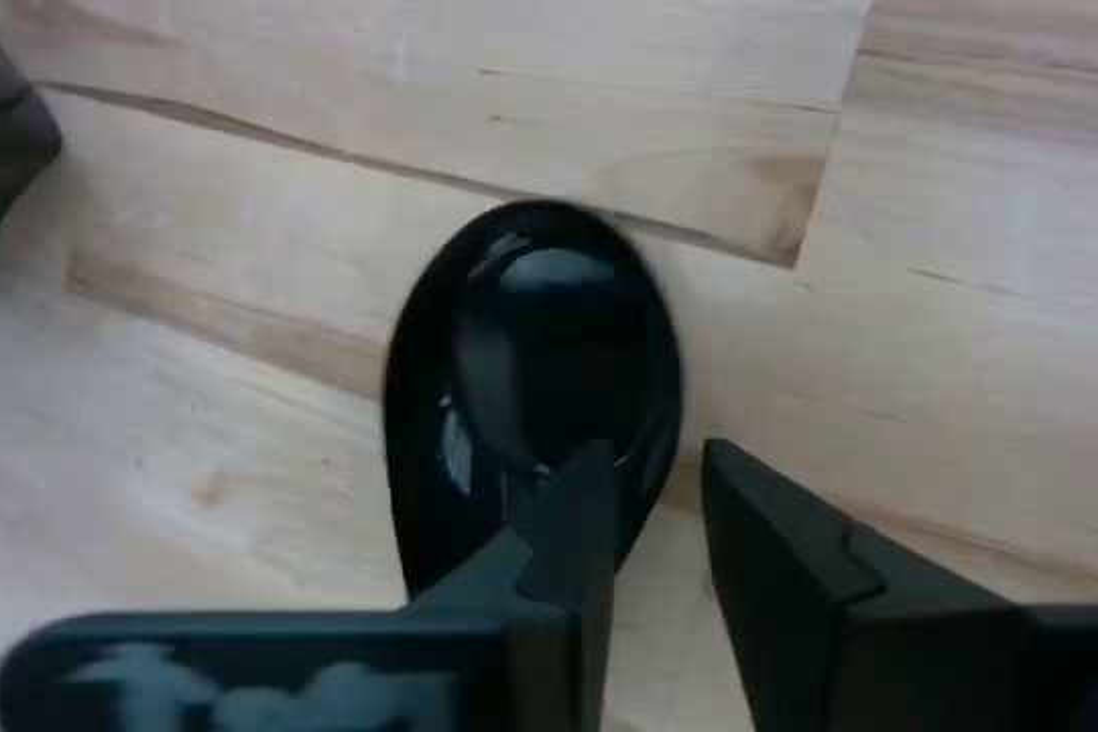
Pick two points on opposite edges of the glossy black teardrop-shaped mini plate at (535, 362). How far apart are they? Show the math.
True span ≈ 5.4 cm
Edges: (385, 413), (680, 362)
Span in the image = √((680 − 385)² + (413 − 362)²) = 299 px
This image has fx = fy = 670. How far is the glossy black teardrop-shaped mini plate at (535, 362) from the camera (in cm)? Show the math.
Distance = focal length × true span ÷ span in the image = 670 × 5.4 ÷ 299 = 12.1 cm
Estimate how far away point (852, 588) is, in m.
0.061
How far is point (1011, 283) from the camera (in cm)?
9.3
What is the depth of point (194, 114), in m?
0.132
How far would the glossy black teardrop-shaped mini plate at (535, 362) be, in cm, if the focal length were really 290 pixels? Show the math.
Distance = focal length × true span ÷ span in the image = 290 × 5.4 ÷ 299 = 5.2 cm
